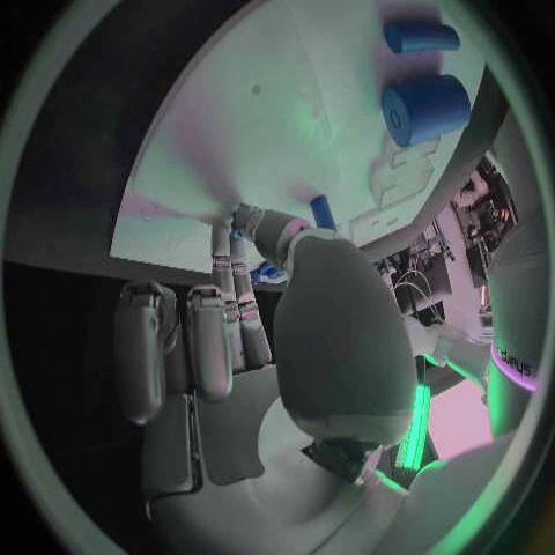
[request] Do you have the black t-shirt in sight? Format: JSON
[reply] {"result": false}
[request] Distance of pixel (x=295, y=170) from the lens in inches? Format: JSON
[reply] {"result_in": 4.1}
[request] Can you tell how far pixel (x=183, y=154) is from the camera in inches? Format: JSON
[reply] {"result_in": 2.7}
